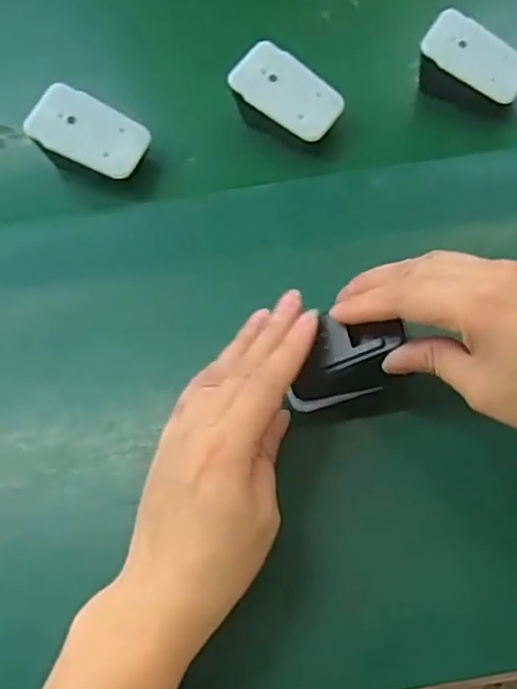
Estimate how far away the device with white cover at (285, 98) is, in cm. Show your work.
Endpoints: (243, 57), (332, 127)
Real span ≈ 7.4 cm
Apparent span = √((332 - 243)² + (127 - 57)²) = 113 px
Focal length ≈ 660 px
Depth = focal length × real span / apparent span = 660 × 7.4 / 113 = 43.2 cm
